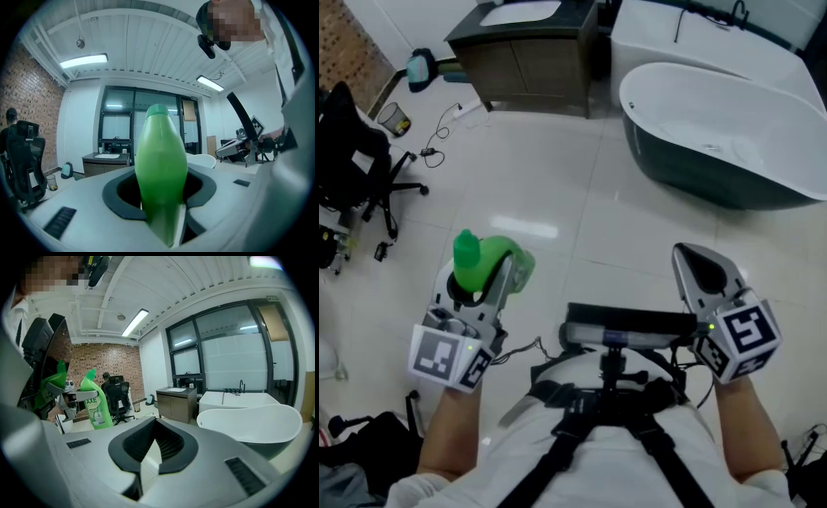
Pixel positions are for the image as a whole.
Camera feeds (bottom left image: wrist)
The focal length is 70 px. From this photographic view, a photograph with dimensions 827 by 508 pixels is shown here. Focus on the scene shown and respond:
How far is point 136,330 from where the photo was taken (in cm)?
245.1

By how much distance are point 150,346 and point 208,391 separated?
7.387ft

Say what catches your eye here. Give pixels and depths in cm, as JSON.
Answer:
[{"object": "bottle", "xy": [96, 403], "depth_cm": 21.9}]

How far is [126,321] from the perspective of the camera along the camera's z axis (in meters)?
1.800

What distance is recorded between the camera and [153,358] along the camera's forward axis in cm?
246.2

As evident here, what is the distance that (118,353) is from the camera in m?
2.466

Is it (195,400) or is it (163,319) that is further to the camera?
(163,319)

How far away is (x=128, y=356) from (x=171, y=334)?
5.848 ft

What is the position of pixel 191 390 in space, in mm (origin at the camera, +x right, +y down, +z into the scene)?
(682, 162, 1318)

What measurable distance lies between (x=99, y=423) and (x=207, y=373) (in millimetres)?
2093

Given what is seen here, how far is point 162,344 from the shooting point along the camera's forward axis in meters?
2.073

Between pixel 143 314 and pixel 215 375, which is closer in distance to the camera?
pixel 143 314

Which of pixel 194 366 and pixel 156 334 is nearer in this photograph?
pixel 194 366

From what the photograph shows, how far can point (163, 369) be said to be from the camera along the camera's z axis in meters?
2.212

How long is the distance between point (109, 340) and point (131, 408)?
8.079 feet

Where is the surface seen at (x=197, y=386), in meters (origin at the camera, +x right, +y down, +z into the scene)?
(1.146, 0.127, 1.867)

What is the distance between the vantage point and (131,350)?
9.307 ft

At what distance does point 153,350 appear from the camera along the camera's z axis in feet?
7.869
